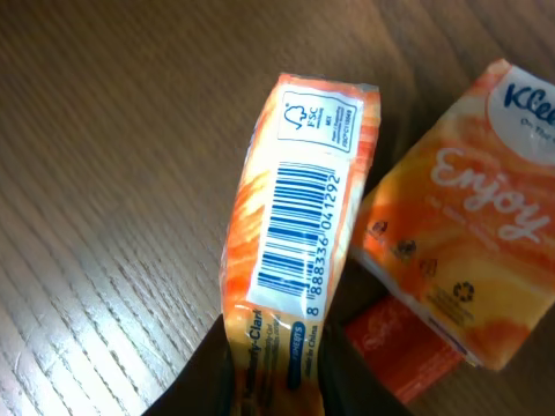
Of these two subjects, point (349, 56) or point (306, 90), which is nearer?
point (306, 90)

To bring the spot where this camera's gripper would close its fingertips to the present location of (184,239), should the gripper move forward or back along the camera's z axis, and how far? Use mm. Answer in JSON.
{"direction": "forward", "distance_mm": 31}

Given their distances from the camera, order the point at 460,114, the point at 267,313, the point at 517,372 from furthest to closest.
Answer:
the point at 517,372
the point at 460,114
the point at 267,313

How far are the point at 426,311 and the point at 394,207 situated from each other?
0.028m

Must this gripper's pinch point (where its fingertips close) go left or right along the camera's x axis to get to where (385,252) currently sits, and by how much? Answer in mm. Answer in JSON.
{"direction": "right", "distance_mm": 31}

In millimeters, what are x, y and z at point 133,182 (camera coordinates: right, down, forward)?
(-49, -9, 126)

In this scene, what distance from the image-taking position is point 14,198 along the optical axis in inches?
4.89

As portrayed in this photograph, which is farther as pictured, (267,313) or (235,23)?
(235,23)

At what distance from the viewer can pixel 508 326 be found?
8.9cm

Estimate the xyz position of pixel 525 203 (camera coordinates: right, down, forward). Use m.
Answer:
(0.062, -0.001, 0.095)

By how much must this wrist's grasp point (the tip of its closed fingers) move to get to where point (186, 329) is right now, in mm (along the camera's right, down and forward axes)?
(-27, 6, 28)

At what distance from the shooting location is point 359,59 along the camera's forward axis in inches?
5.27

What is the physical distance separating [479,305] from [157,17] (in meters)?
0.136

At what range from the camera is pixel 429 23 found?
136 mm

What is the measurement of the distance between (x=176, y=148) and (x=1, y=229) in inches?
2.54

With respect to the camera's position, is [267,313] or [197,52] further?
[197,52]

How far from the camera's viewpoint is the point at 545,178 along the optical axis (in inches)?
3.77

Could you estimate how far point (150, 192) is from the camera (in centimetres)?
12.6

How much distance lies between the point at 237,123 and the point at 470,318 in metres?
0.091

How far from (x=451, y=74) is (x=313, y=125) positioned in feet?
0.276

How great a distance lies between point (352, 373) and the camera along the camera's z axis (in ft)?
0.207

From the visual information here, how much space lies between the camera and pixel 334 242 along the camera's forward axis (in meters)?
0.075

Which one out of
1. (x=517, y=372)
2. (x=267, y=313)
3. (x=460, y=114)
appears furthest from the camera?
(x=517, y=372)

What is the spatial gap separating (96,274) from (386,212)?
0.311 feet

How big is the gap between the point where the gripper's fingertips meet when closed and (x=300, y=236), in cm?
3.5

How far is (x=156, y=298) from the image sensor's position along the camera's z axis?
0.405 feet

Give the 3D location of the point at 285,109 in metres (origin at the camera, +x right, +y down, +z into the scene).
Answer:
(0.002, -0.021, 0.080)
